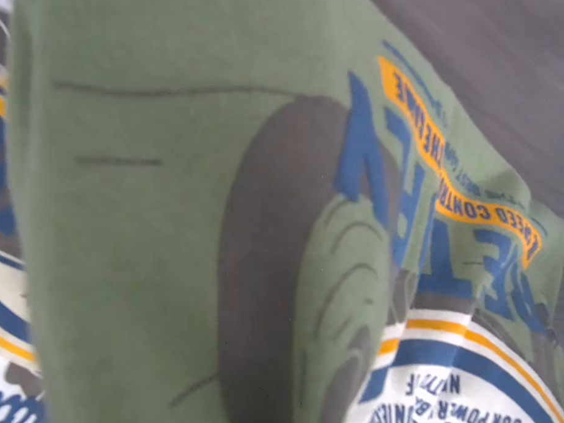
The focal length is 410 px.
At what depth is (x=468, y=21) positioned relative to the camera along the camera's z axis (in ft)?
1.096

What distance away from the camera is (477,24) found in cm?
33.8

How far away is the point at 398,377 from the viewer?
0.487 ft

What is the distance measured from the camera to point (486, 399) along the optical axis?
0.146 metres

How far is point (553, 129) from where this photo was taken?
1.261 feet

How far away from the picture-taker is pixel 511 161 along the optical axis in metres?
0.358

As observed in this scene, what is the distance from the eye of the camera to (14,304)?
0.548ft

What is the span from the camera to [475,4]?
13.24 inches

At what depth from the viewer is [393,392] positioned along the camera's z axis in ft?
0.481
